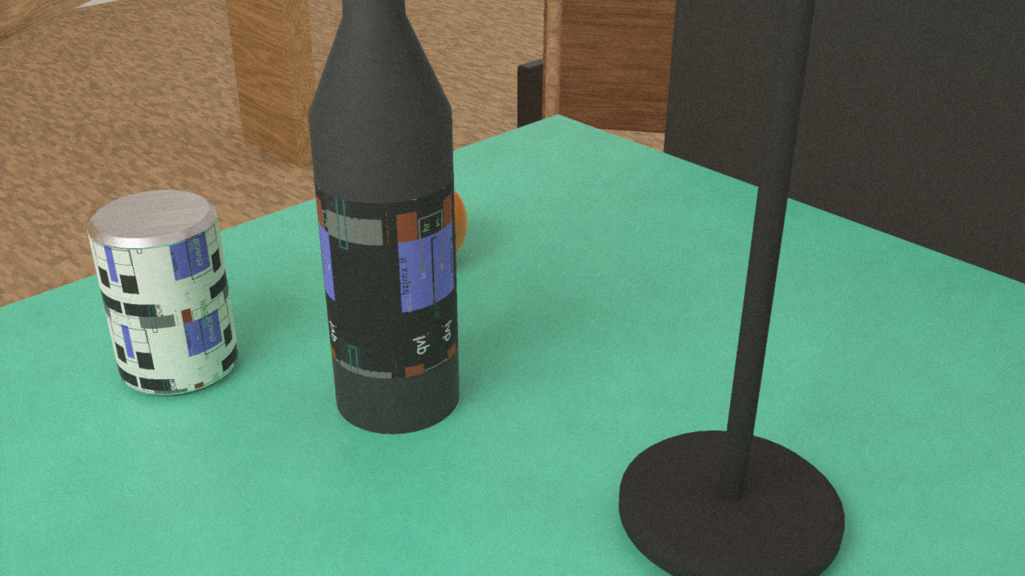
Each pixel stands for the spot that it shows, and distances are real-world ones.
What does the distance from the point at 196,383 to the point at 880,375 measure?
0.43 metres

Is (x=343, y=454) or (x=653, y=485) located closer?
(x=653, y=485)

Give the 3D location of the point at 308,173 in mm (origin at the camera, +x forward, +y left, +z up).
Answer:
(3221, 629, 355)

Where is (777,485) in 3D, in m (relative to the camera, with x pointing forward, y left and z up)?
(0.549, -0.139, -0.104)

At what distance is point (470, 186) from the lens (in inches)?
36.15

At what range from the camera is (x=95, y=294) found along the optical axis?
75.3cm

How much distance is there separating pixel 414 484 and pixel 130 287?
0.20m

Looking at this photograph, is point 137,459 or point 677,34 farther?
point 677,34

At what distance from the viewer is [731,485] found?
0.53 m

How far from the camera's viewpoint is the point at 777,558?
50.3cm

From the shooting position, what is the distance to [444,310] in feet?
1.94

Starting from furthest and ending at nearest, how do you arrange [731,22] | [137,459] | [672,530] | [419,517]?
1. [731,22]
2. [137,459]
3. [419,517]
4. [672,530]

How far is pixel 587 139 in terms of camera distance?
1015 millimetres

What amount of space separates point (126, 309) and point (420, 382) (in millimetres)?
179

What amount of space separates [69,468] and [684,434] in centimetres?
34.6

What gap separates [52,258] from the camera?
8.986 feet

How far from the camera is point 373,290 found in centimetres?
56.6
